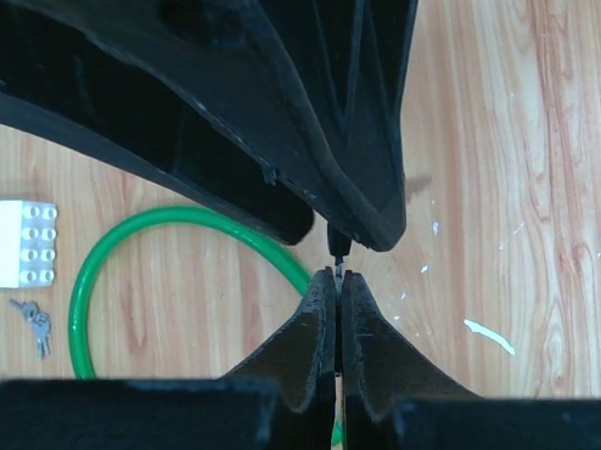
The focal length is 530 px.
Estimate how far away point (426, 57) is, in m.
0.332
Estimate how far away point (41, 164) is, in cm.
42.0
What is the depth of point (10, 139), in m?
0.431
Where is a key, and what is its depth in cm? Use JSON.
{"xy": [40, 321], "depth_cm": 40.9}
